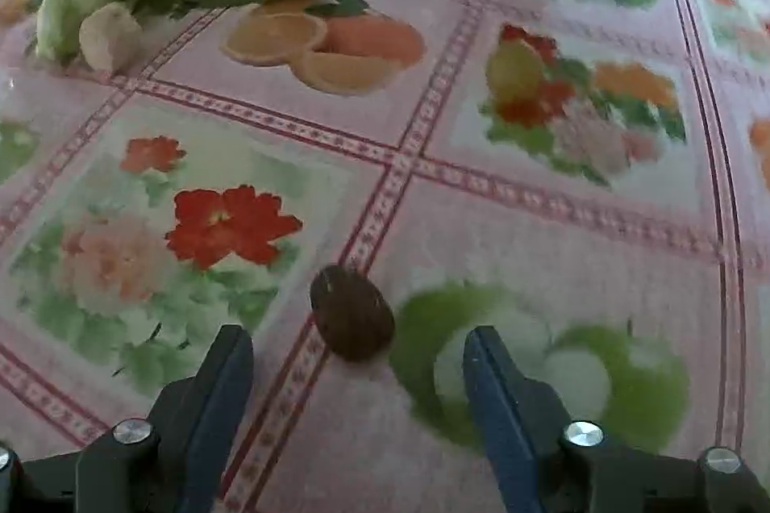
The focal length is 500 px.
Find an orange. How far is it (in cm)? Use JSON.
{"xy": [331, 73], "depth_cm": 19.5}
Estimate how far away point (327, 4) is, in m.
0.23
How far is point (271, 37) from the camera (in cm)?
21.2
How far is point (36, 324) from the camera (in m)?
0.13
